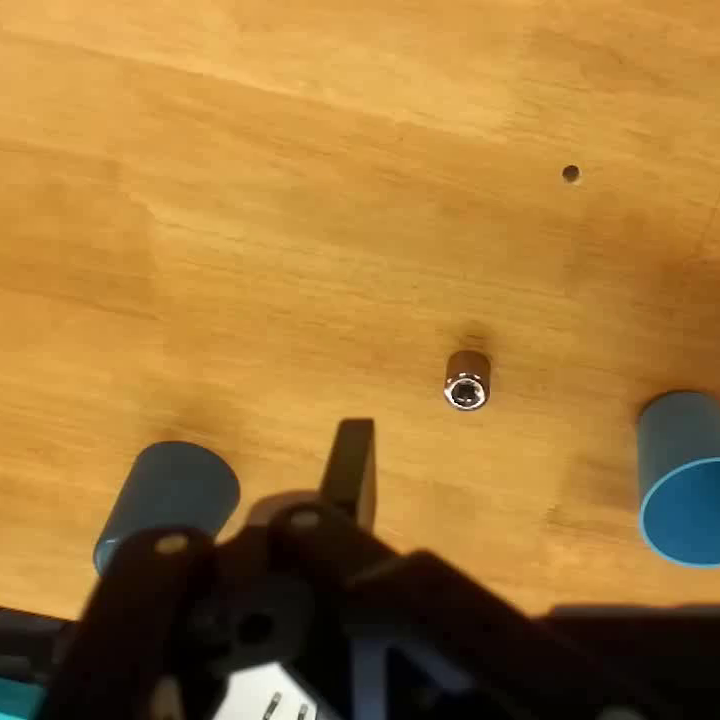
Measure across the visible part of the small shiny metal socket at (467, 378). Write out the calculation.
Actual size ≈ 3.6 cm
Endpoints: (467, 350), (467, 410)
Apparent size = 410 - 350 = 60 px
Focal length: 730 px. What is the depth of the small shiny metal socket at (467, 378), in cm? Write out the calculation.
Depth = focal length * actual size / apparent size = 730 * 3.6 / 60 = 43.8 cm
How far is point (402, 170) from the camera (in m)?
0.398
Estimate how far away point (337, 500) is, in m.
0.123
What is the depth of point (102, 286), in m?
0.450
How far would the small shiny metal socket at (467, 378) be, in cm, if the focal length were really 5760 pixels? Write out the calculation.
Depth = focal length * actual size / apparent size = 5760 * 3.6 / 60 = 345.6 cm
